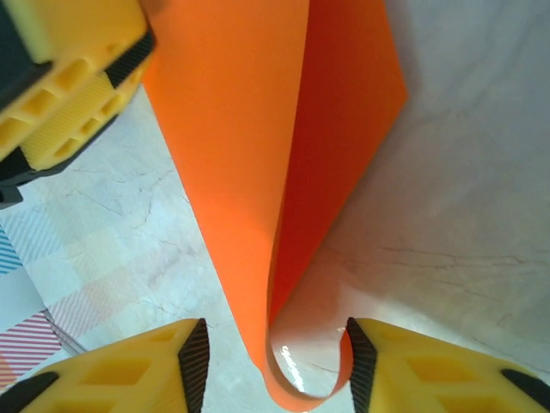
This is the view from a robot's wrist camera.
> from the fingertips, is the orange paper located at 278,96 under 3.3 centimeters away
Nope
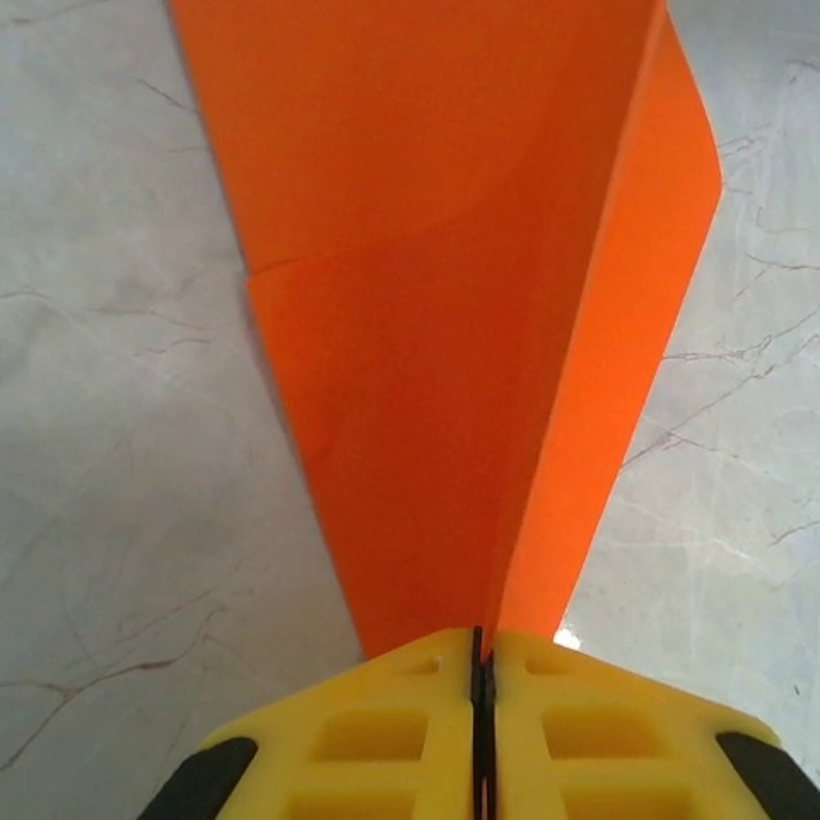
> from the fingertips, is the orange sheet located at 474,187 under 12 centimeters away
Yep
